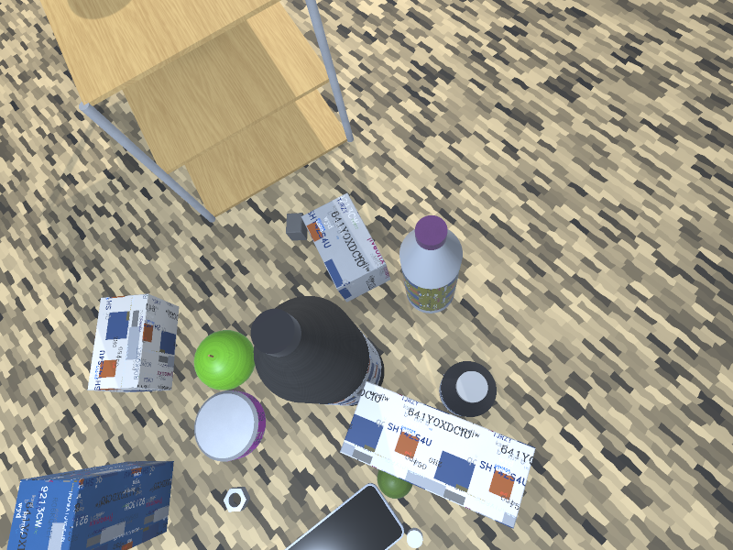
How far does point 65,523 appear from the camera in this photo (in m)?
0.410

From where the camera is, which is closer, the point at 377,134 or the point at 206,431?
the point at 206,431

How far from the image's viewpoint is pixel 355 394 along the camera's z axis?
44.0 centimetres

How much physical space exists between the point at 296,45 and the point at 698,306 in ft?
2.023

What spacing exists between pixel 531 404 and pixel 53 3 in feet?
2.341

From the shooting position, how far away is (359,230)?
560mm

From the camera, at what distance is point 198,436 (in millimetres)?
547

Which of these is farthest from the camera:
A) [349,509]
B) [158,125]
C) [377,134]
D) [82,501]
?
[377,134]

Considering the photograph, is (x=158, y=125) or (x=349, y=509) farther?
(x=158, y=125)

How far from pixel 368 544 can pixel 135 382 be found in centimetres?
34.2

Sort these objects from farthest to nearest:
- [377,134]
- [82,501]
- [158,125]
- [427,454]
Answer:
[377,134], [158,125], [82,501], [427,454]

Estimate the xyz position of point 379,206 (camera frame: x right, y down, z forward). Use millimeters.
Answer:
(20, -101, 646)

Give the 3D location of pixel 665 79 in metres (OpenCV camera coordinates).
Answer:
(0.442, -0.289, 0.645)

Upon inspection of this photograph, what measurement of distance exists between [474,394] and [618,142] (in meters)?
0.447

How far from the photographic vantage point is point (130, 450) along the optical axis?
0.589 metres

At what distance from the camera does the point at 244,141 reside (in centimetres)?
70.7

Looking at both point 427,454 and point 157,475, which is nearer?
point 427,454

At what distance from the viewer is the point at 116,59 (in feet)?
1.436

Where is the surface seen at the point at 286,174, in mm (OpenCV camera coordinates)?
(-125, -156, 679)

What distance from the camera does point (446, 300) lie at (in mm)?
543

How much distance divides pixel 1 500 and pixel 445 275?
26.35 inches

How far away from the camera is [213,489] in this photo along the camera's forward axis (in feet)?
1.837

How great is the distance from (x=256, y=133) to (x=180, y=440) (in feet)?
1.553
